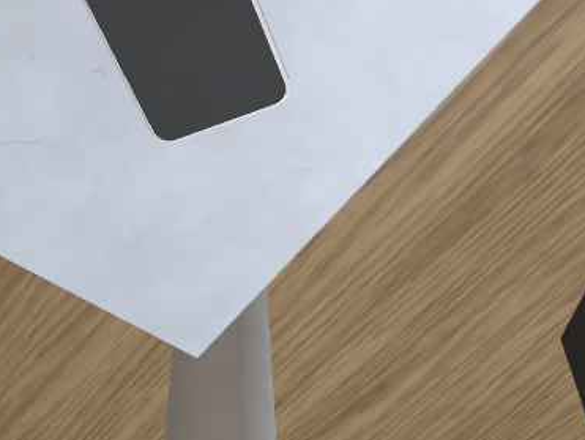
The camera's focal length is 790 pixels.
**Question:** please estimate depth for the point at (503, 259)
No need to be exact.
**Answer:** about 138 cm

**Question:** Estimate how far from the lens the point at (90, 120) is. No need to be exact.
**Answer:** about 39 cm

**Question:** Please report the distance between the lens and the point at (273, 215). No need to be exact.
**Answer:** about 43 cm

